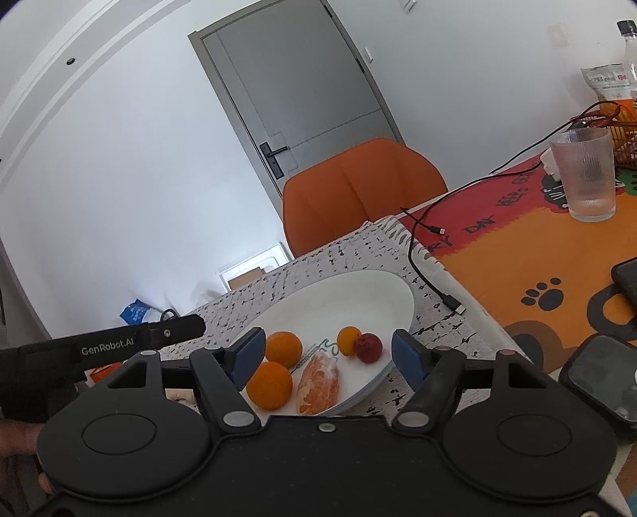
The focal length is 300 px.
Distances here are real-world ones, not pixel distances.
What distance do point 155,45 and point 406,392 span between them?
7.418 feet

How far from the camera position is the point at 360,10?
3.567 ft

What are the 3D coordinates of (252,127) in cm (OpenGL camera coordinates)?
(-44.3, 80.3, -159.2)

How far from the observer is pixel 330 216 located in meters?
0.823

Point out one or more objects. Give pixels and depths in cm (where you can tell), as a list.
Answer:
- orange mat [516,254]: 27.8 cm
- black cable [453,304]
- red fruit [368,347]: 23.1 cm
- ribbed glass [590,175]
- small orange fruit [348,340]: 25.2 cm
- plate [381,298]: 28.3 cm

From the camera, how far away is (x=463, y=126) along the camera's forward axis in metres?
0.965

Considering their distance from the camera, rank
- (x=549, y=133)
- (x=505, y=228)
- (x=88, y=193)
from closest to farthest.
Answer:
(x=505, y=228), (x=549, y=133), (x=88, y=193)

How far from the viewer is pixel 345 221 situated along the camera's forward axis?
83.4 centimetres

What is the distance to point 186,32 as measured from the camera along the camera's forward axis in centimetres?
132.5

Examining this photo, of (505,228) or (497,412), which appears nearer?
(497,412)

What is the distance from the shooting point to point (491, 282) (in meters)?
0.263

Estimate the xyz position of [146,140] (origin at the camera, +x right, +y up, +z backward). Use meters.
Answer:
(-1.173, 0.797, -1.550)

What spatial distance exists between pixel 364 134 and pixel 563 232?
62.09 inches

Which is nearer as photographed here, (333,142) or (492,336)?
(492,336)

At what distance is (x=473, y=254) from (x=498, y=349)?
172 mm

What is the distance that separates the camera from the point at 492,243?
1.064ft

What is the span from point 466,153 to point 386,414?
1.147 metres

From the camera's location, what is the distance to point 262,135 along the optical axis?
1.612 m
